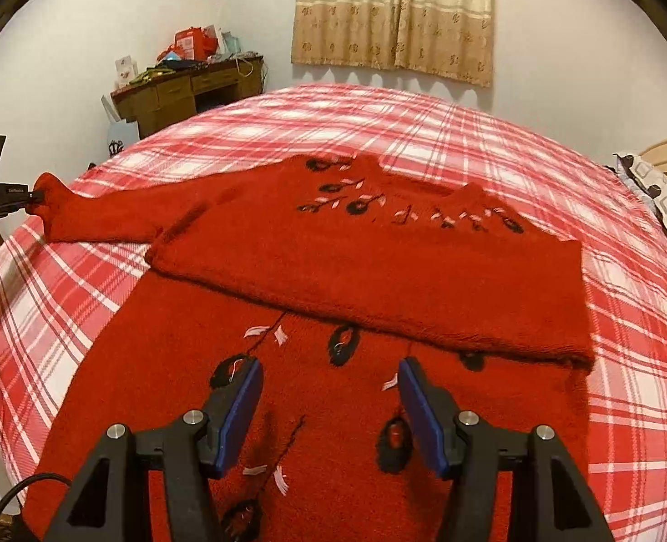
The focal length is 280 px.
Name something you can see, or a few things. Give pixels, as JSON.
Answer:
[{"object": "red-and-white checked bedspread", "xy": [553, 149]}]

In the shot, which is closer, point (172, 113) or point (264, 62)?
point (172, 113)

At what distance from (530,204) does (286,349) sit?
37.5cm

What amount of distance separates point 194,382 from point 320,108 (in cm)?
68.9

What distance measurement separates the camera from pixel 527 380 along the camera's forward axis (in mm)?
136

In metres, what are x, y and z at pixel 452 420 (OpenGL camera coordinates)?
(0.037, -0.045, -0.072)

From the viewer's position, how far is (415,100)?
84.5 centimetres

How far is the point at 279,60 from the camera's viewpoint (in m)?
1.78

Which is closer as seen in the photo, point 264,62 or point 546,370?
point 546,370

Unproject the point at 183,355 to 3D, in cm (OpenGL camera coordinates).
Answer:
(-9.5, -5.2, -15.3)

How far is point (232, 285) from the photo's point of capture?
0.19 metres

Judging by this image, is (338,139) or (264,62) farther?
(264,62)

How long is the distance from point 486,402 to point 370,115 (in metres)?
0.63

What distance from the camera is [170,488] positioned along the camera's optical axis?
1.63 inches

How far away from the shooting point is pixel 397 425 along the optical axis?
12.6 centimetres

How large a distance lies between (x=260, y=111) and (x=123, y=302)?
60.6 cm

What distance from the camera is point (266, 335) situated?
0.546 ft

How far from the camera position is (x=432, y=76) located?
1.50 meters
